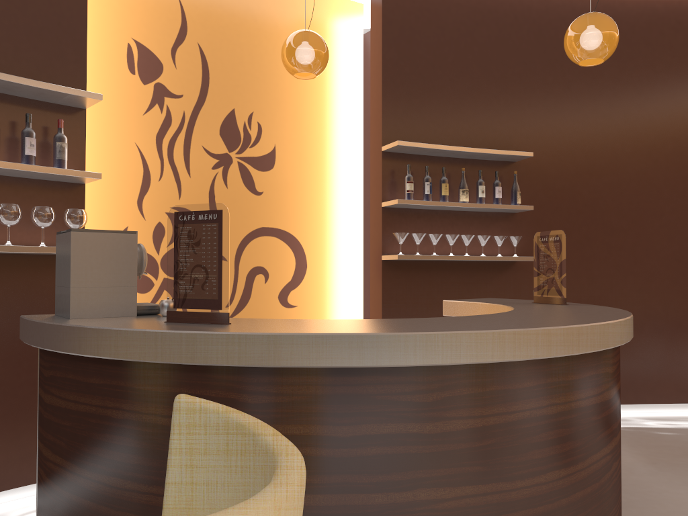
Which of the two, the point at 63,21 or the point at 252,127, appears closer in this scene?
the point at 63,21

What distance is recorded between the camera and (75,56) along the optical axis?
3498mm

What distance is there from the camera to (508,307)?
3.13 meters

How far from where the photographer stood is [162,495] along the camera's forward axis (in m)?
1.86

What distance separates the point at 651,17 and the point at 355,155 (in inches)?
117

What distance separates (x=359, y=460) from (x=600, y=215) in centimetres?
433

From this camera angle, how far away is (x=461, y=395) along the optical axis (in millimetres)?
1846

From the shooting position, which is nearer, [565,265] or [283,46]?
[565,265]

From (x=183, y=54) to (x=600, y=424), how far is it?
3.96 metres

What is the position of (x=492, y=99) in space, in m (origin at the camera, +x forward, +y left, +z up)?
(5.13, -1.28, 1.37)

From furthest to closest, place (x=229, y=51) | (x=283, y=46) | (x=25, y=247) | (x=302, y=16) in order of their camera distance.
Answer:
(x=302, y=16)
(x=229, y=51)
(x=283, y=46)
(x=25, y=247)

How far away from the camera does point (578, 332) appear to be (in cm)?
201

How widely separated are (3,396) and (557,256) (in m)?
3.12

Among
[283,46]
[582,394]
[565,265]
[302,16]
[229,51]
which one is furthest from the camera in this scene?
[302,16]

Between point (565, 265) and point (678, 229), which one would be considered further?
point (678, 229)

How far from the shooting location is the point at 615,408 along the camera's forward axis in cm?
238

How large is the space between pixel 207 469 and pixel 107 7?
416cm

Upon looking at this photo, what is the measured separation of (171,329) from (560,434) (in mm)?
1336

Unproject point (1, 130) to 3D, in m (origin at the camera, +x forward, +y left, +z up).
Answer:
(3.22, 1.85, 0.69)

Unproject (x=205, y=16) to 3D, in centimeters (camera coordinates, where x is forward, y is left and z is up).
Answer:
(476, 111, 193)

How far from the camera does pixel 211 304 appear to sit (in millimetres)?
2044

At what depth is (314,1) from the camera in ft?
17.4

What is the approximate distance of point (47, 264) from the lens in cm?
337
